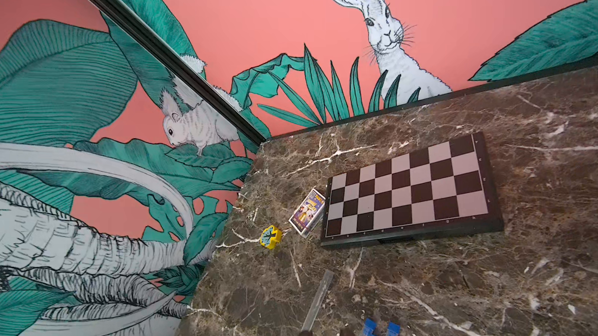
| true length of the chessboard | 27.3 centimetres |
